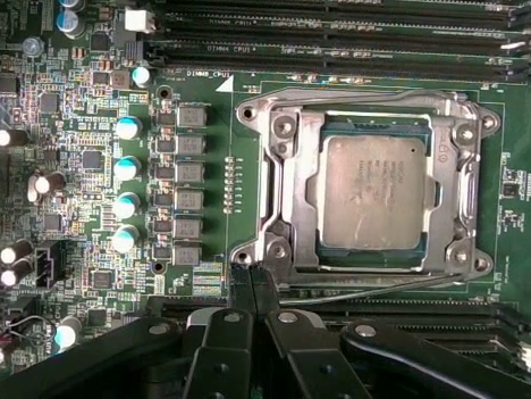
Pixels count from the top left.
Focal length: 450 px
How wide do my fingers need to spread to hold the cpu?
Roughly 1.6in.
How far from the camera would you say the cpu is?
Roughly 6.7in.
